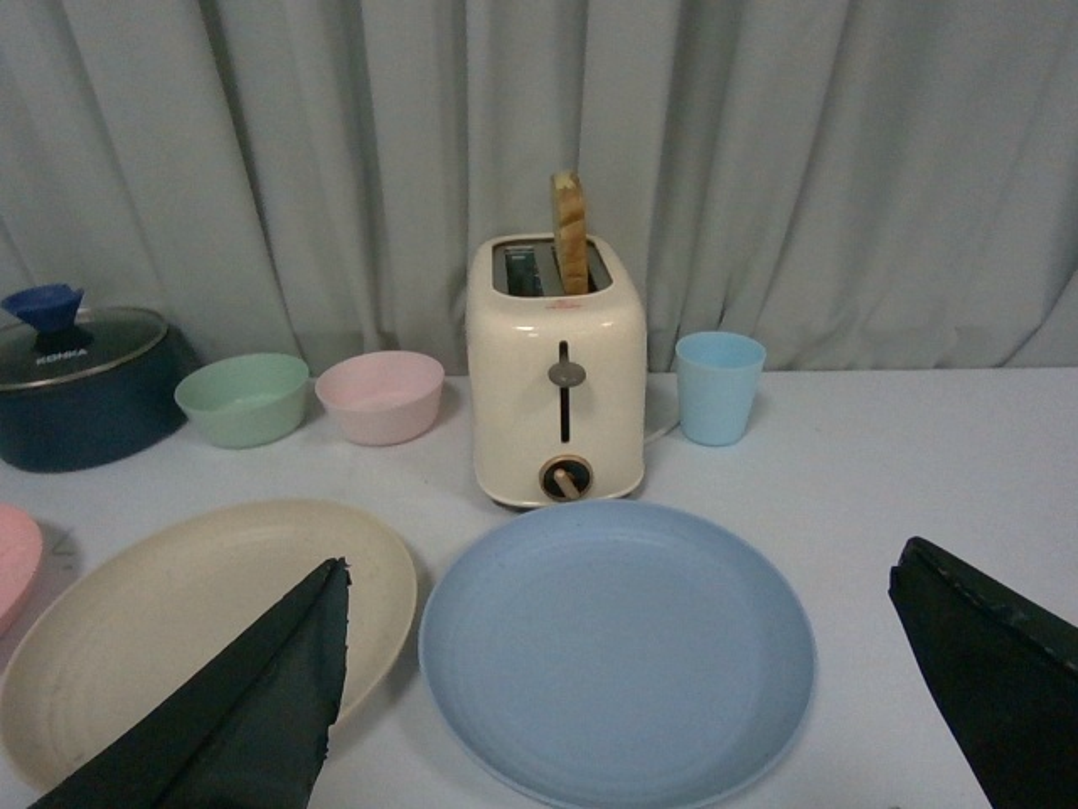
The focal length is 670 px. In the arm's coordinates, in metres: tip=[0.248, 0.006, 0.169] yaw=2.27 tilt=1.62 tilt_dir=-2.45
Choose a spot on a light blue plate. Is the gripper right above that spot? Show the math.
Light blue plate: pixel (615, 649)
Spot straight below the gripper: below the image
Offset right in the image ≈ 0.031 m
Offset up in the image ≈ 0.211 m
Image right, in the arm's axes = (cos(yaw), sin(yaw)) = (cos(2.27), sin(2.27)) = (-0.644, 0.765)
Image up, in the arm's axes = (-sin(yaw), cos(yaw)) = (-0.765, -0.644)
Move = offset right * image right + offset up * image up = 0.031 * (-0.644, 0.765) + 0.211 * (-0.765, -0.644) = (-0.181, -0.112) m
Target = tip + move = (0.248, 0.006) + (-0.181, -0.112) = (0.067, -0.106) m
Distance to move = sqrt((-0.181)^2 + (-0.112)^2) = 0.213 m
Lined up (within 0.02 m)? 0.213 >= 0.02, so no
